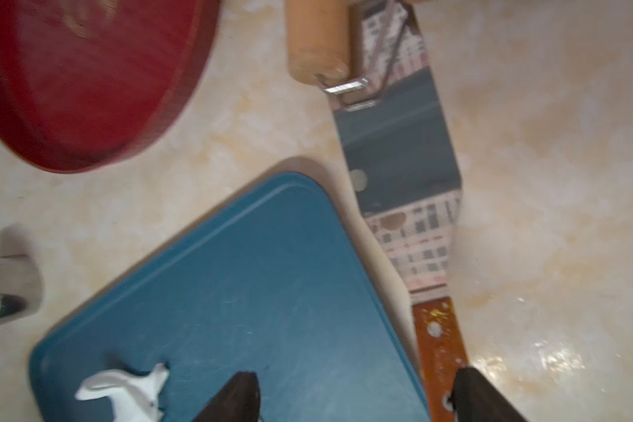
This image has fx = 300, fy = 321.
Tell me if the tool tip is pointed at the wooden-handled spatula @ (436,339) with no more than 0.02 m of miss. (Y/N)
N
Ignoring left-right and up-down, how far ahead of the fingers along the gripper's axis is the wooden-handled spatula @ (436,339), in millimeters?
Something like 50 mm.
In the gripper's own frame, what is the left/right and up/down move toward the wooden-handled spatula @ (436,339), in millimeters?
Move 42 mm to the right and 30 mm down.
